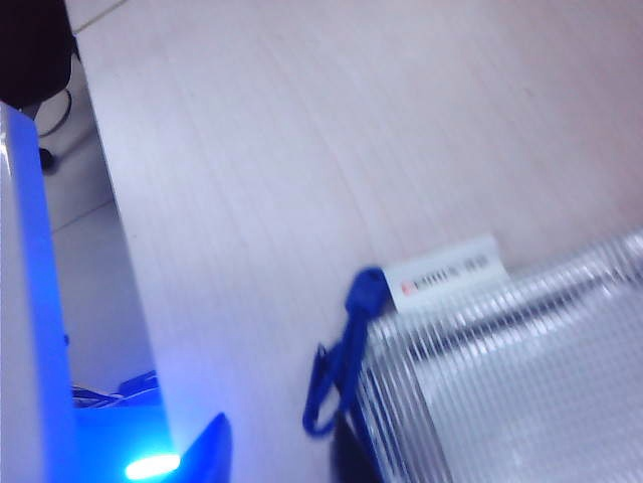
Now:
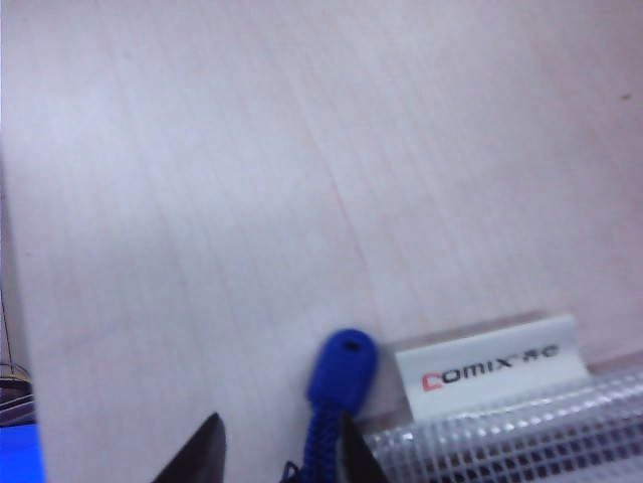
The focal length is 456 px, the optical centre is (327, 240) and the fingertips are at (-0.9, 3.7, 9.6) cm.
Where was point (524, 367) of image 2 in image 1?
[467, 272]
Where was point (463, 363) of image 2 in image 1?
[427, 272]
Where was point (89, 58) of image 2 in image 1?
[164, 97]
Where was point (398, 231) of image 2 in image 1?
[384, 197]
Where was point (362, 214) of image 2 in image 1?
[360, 188]
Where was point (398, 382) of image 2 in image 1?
[388, 291]
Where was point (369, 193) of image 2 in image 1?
[364, 174]
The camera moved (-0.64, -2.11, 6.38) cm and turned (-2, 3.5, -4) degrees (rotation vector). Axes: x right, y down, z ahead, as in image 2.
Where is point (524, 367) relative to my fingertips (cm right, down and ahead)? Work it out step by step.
Same point in image 1: (467, 272)
Lens distortion: small
Without the rotation = (467, 272) rotated by (2, -3.5, 4) degrees = (435, 264)
Parallax in y = 264 - 367 = -103 px
Pixels from centre = 264 - 240 = 24 px
Depth = (focal length * move down - pixels from centre * move ahead) / parallax = (456 * (-2.11) - 24 * 6.38) / (-103) = (-962.16 - 153.12) / (-103) = -1115.28 / (-103) = 10.8 cm
Right of the camera = (x - centre x) * depth / focal length = (524 - 327) * 10.8 / 456 = 4.7 cm
Down from the camera = (y - centre y) * depth / focal length = (367 - 240) * 10.8 / 456 = 3.0 cm
From the fingertips = (right, down, depth) - fingertips = (4.7, 3.0, 10.8) - (-0.9, 3.7, 9.6) = (5.6, -0.7, 1.2) cm
Between the fingers? no
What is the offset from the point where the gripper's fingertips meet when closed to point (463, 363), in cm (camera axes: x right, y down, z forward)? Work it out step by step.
Same point in image 1: (427, 272)
Lens distortion: small
Without the rotation = (427, 272) rotated by (2, -3.5, 4) degrees = (396, 262)
Parallax in y = 262 - 363 = -101 px
Pixels from centre = 262 - 240 = 22 px
Depth = (focal length * move down - pixels from centre * move ahead) / parallax = (456 * (-2.11) - 22 * 6.38) / (-101) = (-962.16 - 140.36) / (-101) = -1102.52 / (-101) = 10.9 cm
Right of the camera = (x - centre x) * depth / focal length = (463 - 327) * 10.9 / 456 = 3.3 cm
Down from the camera = (y - centre y) * depth / focal length = (363 - 240) * 10.9 / 456 = 2.9 cm
From the fingertips = (right, down, depth) - fingertips = (3.3, 2.9, 10.9) - (-0.9, 3.7, 9.6) = (4.2, -0.8, 1.3) cm
Between the fingers? no
